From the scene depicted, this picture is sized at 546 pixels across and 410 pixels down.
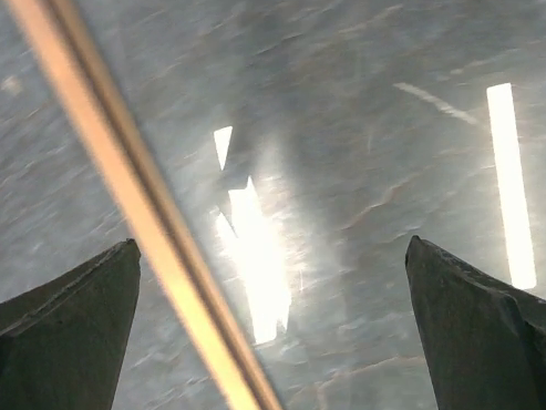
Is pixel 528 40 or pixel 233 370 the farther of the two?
pixel 233 370

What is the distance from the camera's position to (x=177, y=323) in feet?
0.931

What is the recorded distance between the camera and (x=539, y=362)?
75mm

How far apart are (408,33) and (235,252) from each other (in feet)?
0.469

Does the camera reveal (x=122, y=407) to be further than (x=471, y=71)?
Yes

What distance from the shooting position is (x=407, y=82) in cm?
23.0

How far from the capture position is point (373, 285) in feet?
0.862

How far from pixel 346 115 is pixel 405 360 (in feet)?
0.471

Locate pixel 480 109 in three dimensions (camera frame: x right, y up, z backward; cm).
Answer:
(10.1, 4.7, -22.9)

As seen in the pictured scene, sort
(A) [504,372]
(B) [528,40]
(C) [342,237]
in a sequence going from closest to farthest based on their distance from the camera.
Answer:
(A) [504,372] < (B) [528,40] < (C) [342,237]

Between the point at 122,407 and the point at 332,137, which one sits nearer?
the point at 332,137

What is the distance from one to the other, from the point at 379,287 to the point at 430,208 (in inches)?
2.03

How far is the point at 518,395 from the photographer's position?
0.082 meters

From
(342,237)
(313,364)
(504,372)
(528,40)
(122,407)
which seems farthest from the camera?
(122,407)

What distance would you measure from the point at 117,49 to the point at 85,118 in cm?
3.8

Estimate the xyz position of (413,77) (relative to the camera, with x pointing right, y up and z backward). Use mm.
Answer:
(68, 62, -229)

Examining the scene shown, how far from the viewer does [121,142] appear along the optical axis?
9.91 inches

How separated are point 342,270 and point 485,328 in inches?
6.63

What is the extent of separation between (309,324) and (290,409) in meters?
0.060

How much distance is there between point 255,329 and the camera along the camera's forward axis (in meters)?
0.279

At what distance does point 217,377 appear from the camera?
0.274 meters

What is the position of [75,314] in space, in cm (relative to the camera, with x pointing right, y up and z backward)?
(-4.1, -2.3, -10.2)

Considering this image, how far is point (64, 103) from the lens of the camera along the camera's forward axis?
0.252 m
